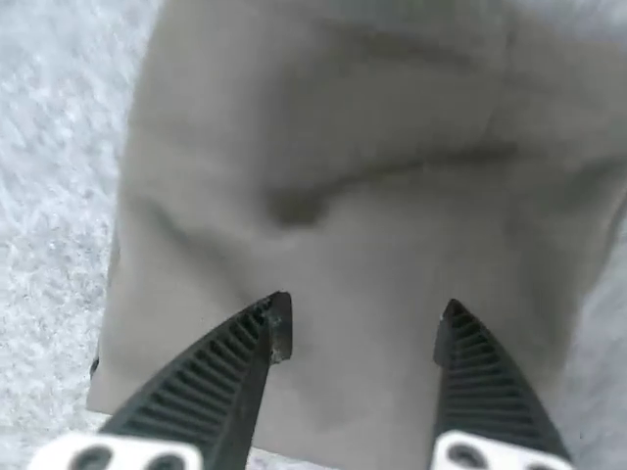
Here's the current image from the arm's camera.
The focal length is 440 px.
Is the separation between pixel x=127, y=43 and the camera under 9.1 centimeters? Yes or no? No.
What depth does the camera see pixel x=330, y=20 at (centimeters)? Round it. 15 centimeters.
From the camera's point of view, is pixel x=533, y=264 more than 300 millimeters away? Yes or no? No.
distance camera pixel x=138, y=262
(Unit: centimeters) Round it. 17 centimeters.
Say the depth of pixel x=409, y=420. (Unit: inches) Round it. 7 inches.
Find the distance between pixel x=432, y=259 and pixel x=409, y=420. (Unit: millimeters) 67 millimeters.
